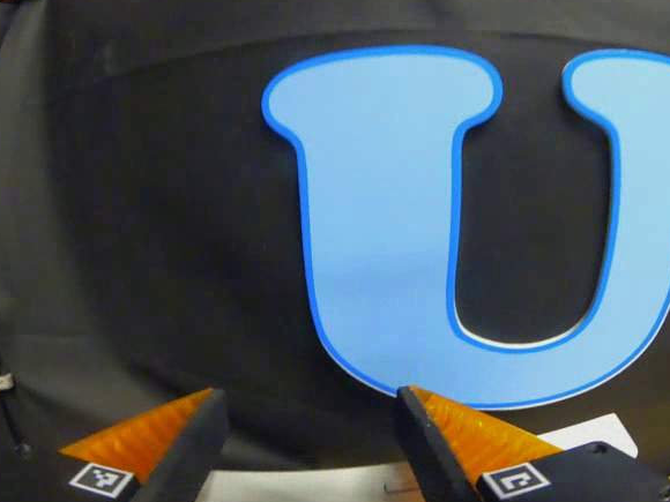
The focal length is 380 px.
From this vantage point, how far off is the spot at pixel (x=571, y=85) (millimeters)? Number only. 170
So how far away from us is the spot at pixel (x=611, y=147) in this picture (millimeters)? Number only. 173
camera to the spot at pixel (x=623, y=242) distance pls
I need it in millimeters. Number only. 187
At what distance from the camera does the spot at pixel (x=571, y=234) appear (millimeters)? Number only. 201
